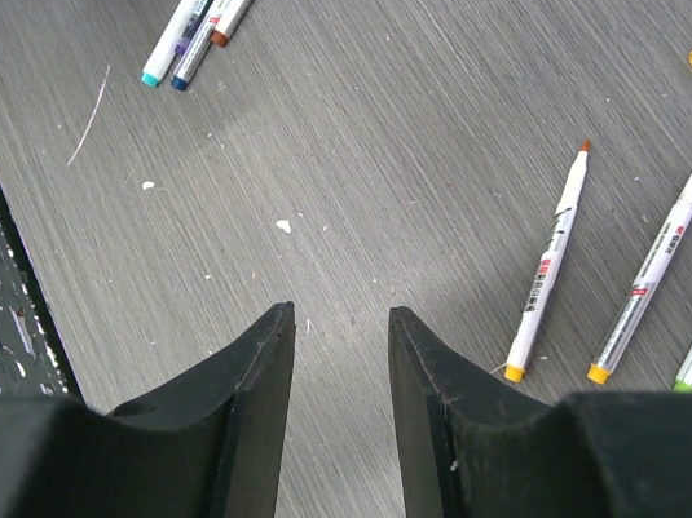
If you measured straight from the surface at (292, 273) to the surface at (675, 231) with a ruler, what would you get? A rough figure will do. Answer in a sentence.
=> Between the surface at (292, 273) and the surface at (675, 231), the distance is 0.21 metres.
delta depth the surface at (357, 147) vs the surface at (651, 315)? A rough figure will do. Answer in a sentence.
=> The range offset of the surface at (357, 147) beyond the surface at (651, 315) is 0.05 metres.
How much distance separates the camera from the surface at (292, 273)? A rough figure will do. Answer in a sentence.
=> The picture puts the surface at (292, 273) at a depth of 0.32 metres.
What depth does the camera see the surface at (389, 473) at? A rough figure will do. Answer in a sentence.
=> As far as I can tell, the surface at (389, 473) is 0.30 metres from the camera.
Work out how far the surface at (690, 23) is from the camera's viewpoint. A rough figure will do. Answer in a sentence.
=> The picture puts the surface at (690, 23) at a depth of 0.26 metres.
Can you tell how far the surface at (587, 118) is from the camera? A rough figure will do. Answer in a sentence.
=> In camera coordinates, the surface at (587, 118) has a depth of 0.27 metres.
